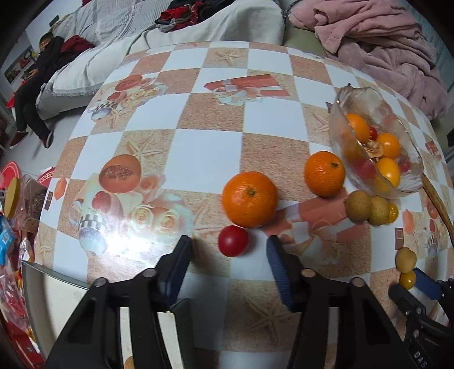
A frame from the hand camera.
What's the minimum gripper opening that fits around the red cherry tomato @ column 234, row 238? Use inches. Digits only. 0.8
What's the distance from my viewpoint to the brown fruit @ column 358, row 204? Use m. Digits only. 0.113
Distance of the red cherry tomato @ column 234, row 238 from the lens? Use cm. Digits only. 10.9
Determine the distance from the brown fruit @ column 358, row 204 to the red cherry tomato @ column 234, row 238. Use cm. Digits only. 10.4
